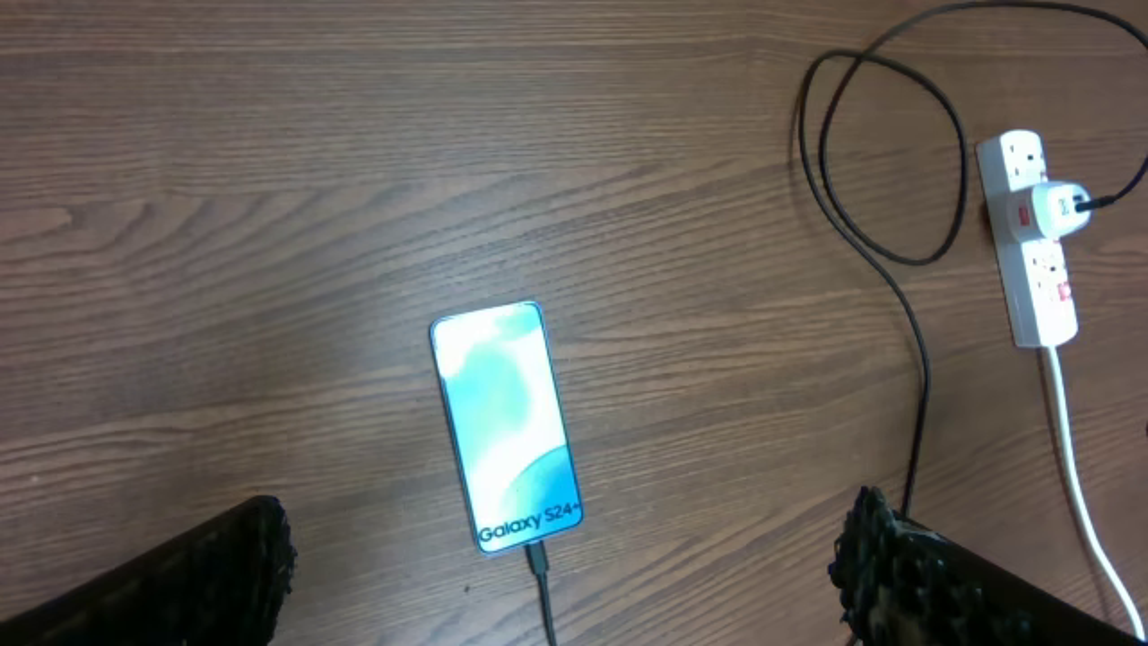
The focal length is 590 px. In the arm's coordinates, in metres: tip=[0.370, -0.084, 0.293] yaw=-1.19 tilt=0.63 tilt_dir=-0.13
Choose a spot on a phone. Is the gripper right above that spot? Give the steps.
Phone: at (488, 341)
Where the gripper would land: (417, 413)
Offset right in the picture ≈ 0.044 m
Offset up in the picture ≈ 0.048 m
Picture right, in the arm's axes = (cos(yaw), sin(yaw)) = (cos(-1.19), sin(-1.19)) = (0.372, -0.928)
Picture up, in the arm's axes = (-sin(yaw), cos(yaw)) = (0.928, 0.372)
Move = offset right × picture right + offset up × picture up = 0.044 × (0.372, -0.928) + 0.048 × (0.928, 0.372) = (0.061, -0.023) m
New position = tip + move = (0.370, -0.084) + (0.061, -0.023) = (0.431, -0.107) m
Length of the move = √(0.061² + (-0.023)²) = 0.065 m
Lined up (within 0.02 m)? 0.065 ≥ 0.02, so no
